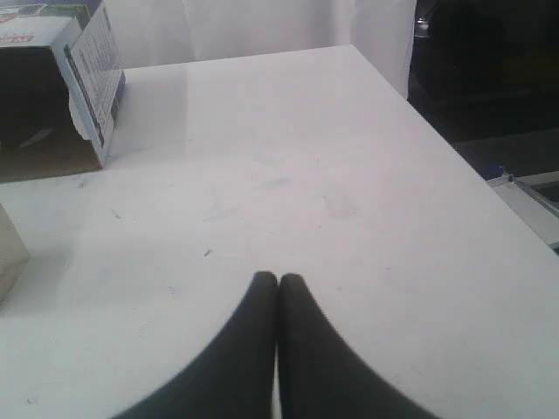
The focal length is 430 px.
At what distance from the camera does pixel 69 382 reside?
10.54 inches

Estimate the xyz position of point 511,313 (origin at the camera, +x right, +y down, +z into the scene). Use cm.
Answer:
(15.6, 8.2, 29.1)

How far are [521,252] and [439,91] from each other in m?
1.892

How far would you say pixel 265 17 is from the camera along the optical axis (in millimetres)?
759

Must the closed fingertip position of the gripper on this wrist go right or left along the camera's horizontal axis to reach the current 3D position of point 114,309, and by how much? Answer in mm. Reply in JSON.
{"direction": "left", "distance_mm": 116}

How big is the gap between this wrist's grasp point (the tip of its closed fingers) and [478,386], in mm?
195

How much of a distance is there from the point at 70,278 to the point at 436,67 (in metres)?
2.284

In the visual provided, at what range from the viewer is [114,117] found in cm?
53.6

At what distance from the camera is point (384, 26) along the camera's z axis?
80.7cm

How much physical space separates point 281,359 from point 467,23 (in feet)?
7.996

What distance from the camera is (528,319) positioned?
0.942 ft

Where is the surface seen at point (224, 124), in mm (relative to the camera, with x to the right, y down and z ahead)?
(-66, -82, 522)

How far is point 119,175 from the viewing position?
44.6cm

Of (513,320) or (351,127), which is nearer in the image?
(513,320)

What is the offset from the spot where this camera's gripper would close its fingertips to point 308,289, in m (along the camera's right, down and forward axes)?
(0.022, 0.038, 0.189)

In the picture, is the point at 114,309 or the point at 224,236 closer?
the point at 114,309

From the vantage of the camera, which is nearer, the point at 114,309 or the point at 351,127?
the point at 114,309

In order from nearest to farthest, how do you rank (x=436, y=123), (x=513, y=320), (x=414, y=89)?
(x=513, y=320), (x=436, y=123), (x=414, y=89)

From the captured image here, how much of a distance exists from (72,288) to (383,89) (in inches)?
17.27

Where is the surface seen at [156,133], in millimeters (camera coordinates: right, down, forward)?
(-144, -69, 512)

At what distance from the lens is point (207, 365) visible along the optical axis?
0.239 feet

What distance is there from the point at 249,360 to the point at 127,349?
0.792ft

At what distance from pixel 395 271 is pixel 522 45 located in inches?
85.98

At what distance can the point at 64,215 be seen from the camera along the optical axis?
0.399 meters

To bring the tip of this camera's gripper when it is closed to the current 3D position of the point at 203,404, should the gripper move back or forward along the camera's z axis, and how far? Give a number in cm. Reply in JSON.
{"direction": "back", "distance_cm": 6.0}

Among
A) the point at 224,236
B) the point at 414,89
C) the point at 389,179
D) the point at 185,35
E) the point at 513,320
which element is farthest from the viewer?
the point at 414,89

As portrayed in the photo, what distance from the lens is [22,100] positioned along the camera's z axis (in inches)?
15.58
